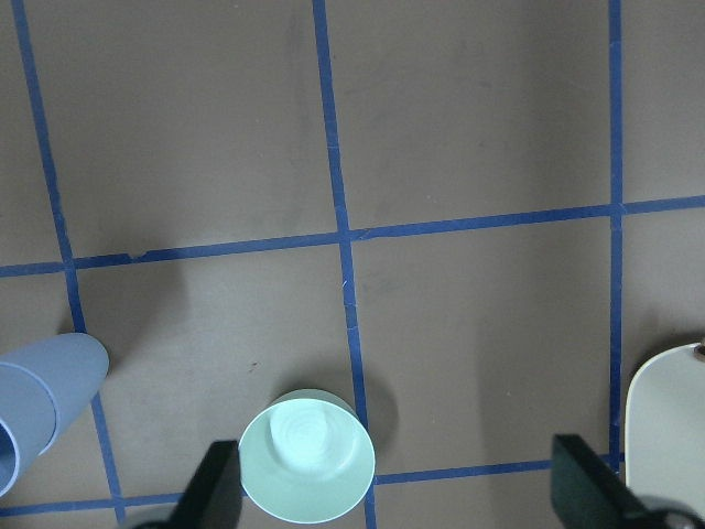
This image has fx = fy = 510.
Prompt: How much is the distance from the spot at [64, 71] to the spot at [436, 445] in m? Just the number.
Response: 0.466

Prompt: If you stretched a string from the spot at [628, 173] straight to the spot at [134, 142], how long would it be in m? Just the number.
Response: 0.421

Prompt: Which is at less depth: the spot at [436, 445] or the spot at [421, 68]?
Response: spot at [421, 68]

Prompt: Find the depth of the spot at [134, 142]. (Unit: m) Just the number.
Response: 0.435

